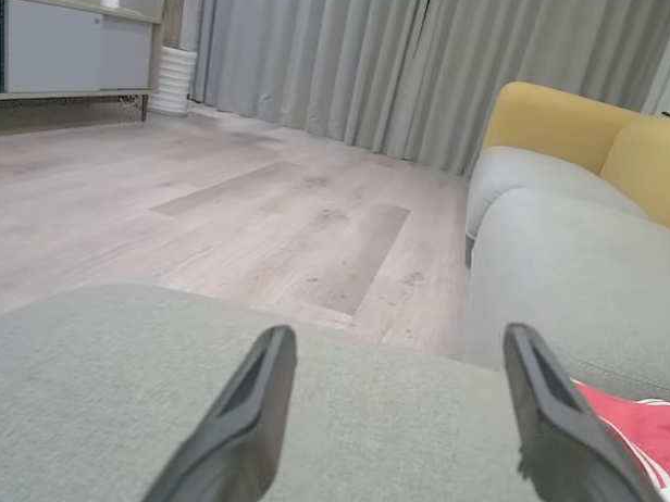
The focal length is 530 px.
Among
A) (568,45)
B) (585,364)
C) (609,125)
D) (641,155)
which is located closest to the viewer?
(585,364)

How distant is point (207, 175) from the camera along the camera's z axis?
7.163 ft

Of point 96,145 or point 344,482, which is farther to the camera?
point 96,145

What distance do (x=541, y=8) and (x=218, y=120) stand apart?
2038 millimetres

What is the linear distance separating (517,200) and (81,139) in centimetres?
174.2

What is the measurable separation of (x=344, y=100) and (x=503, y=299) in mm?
2979

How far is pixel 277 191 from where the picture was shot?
2164 mm

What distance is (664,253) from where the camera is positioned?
102.2cm

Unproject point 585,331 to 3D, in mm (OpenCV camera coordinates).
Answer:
(304, 98, 611)

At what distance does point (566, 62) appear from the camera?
3221 millimetres

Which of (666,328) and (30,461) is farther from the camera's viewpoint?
(666,328)

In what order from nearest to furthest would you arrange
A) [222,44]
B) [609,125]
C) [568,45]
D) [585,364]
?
1. [585,364]
2. [609,125]
3. [568,45]
4. [222,44]

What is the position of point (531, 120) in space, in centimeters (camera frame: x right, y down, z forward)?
(97.2, -64.8, 260.2)

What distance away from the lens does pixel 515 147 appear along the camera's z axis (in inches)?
104.36

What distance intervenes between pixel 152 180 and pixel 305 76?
1.950 metres

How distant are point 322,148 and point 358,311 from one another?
2078 mm

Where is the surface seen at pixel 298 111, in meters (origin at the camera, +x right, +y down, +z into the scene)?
(-0.228, -0.921, 3.689)

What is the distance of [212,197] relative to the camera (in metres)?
1.926

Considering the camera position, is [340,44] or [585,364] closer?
[585,364]

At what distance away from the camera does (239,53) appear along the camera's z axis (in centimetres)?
367.6

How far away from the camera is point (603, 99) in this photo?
126.53 inches

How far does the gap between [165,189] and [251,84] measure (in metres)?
2.038

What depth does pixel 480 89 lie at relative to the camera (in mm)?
3383
